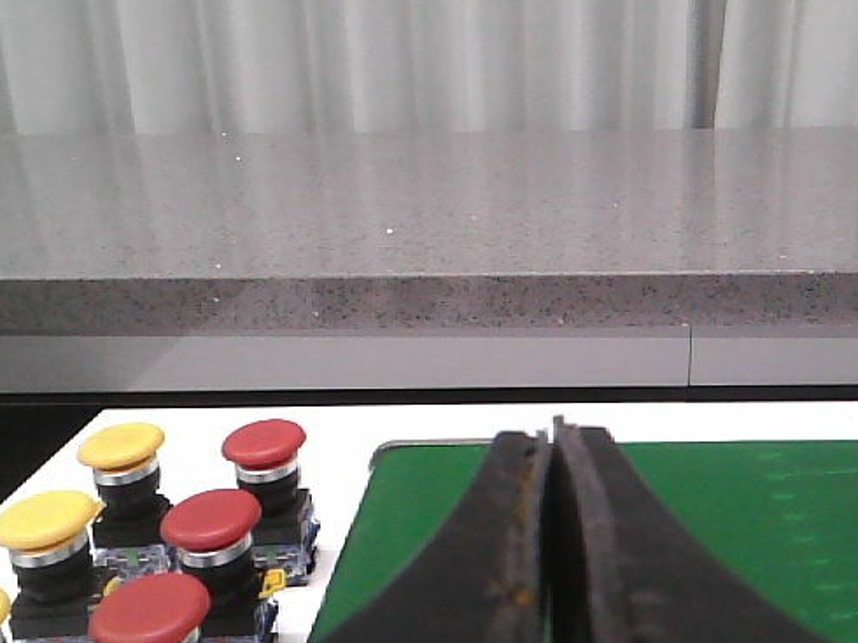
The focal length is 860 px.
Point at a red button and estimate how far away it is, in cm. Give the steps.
Pixel: (212, 519)
Opposite edges: (163, 520), (258, 520)
Span in the image = 258 - 163 = 95 px
True span: about 3.7 cm
Distance from the camera = focal length * true span / span in the image = 860 * 3.7 / 95 = 33.5 cm
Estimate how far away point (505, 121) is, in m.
1.06
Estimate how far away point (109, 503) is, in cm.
41.0
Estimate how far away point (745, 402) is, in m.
0.60
